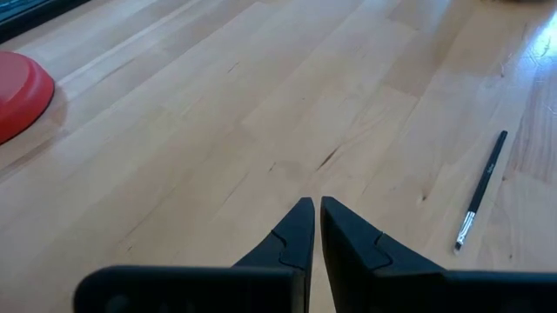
Q1. Estimate depth: point <384, 52>. Report lengths in metres. Number only.
A1. 0.353

Q2. Estimate depth: point <49, 29>. Report lengths in metres. Number only.
A2. 0.415

Q3. Estimate depth: point <374, 269>. Report lengths in metres. Number only.
A3. 0.054

